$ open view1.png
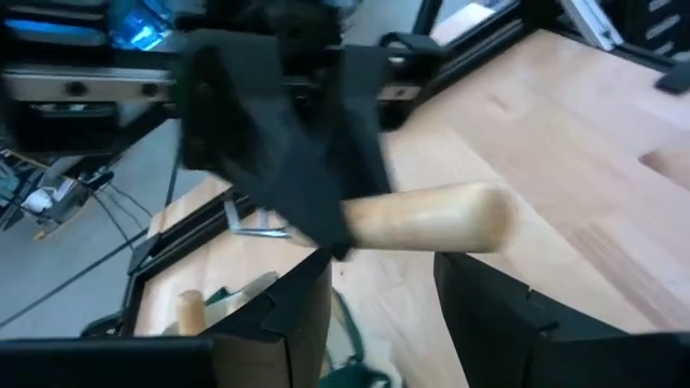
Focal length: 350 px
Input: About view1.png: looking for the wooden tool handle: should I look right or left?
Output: right
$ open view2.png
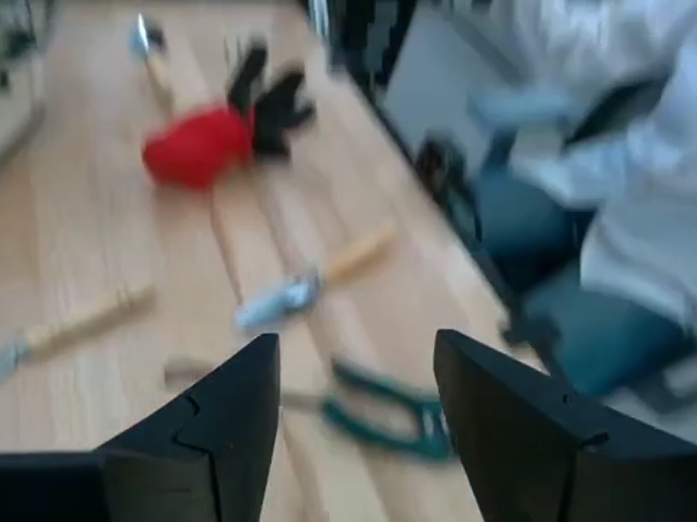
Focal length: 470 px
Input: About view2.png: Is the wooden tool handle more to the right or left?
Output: left
